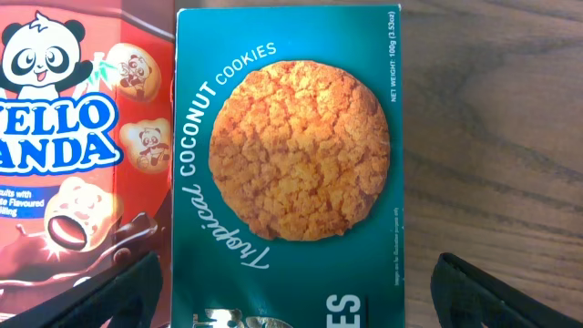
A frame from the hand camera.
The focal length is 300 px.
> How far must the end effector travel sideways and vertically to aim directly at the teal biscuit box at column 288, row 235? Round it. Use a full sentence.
Pointing the fingers straight at the teal biscuit box calls for a shift of 0 cm left and 1 cm up.
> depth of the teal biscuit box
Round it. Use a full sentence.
The range from the camera to the teal biscuit box is 10 cm.
